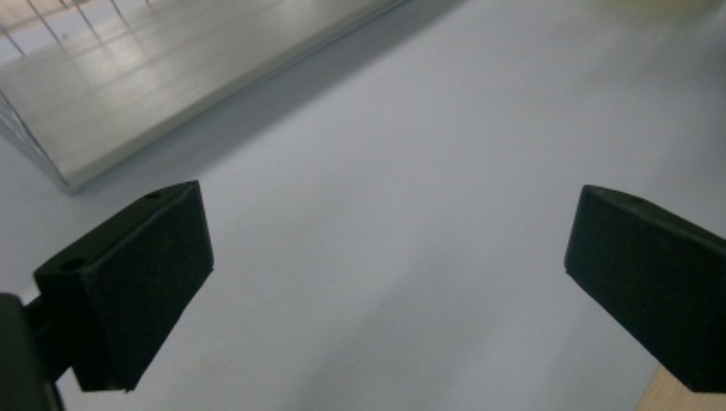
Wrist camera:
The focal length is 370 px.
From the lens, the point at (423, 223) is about 19 cm away.
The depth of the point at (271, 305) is 17 cm.
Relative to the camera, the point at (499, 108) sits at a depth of 24 cm.
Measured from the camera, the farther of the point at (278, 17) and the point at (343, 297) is the point at (278, 17).
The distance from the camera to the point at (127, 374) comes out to 6 cm.
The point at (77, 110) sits 23 cm from the camera.
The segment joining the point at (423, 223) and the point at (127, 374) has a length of 15 cm.
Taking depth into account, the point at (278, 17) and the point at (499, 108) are 18 cm apart.
